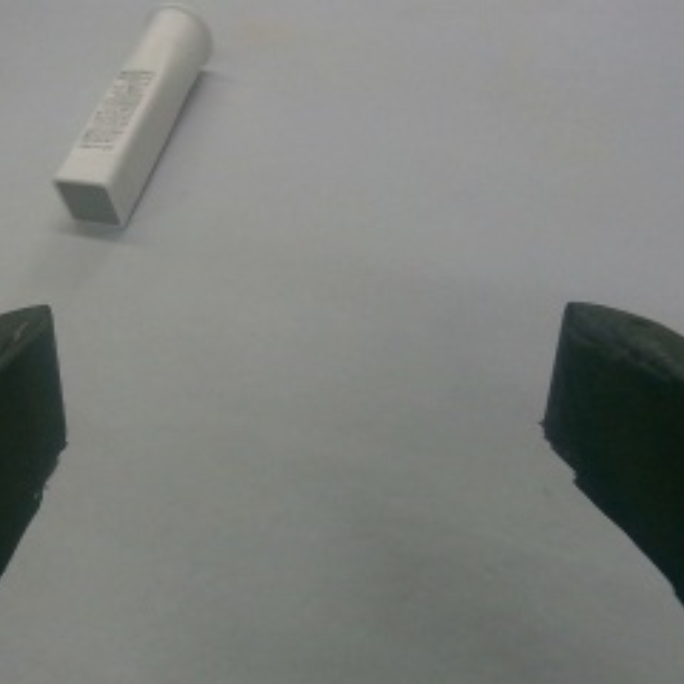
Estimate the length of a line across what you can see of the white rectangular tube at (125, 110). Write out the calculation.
Real span ≈ 2.4 cm
Edges: (100, 98), (169, 133)
Span in pixels = √((169 − 100)² + (133 − 98)²) = 77 px
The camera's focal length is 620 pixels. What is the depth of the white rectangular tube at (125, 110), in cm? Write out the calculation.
Depth = focal length × real span ÷ span in pixels = 620 × 2.4 ÷ 77 = 19.3 cm
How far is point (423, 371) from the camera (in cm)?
15.9
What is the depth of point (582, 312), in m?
0.09
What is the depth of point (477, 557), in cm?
13.3
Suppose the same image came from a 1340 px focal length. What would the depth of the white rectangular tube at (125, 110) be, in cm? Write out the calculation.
Depth = focal length × real span ÷ span in pixels = 1340 × 2.4 ÷ 77 = 41.8 cm
